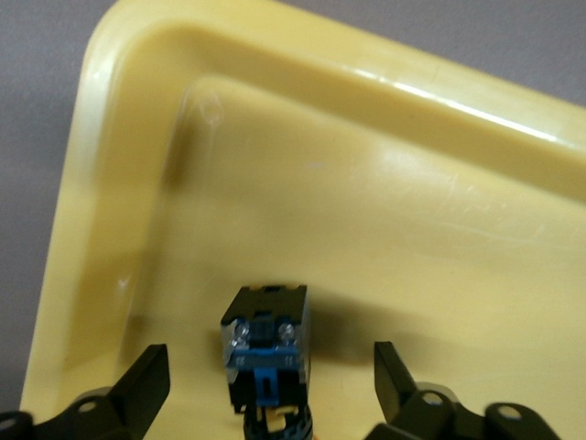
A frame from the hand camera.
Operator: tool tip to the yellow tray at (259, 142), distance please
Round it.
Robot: It measures 9 centimetres.
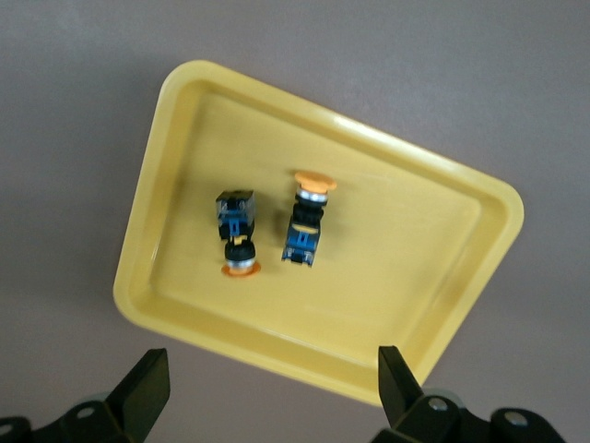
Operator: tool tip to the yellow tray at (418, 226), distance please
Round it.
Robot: It measures 23 centimetres.
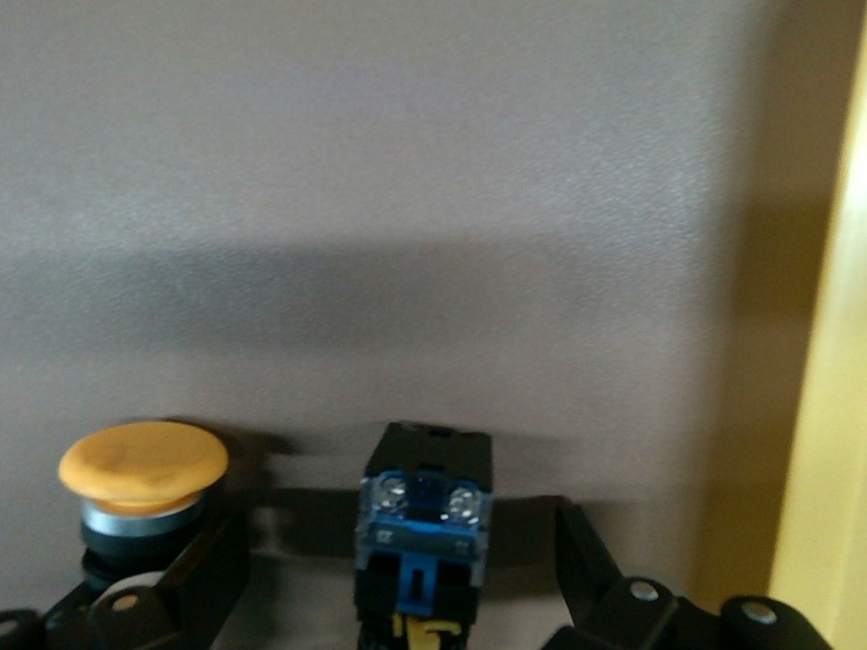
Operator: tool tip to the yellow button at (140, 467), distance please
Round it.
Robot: It measures 8 centimetres.
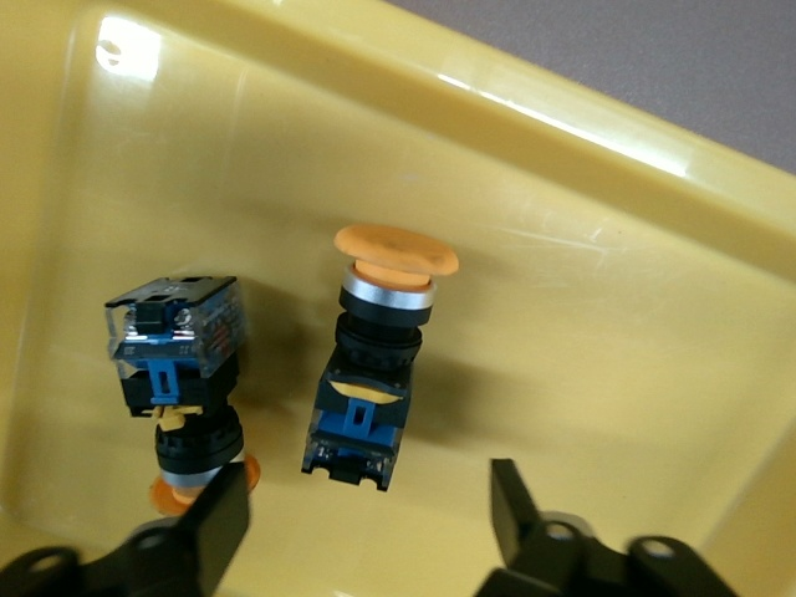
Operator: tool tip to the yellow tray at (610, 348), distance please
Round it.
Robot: It measures 10 centimetres.
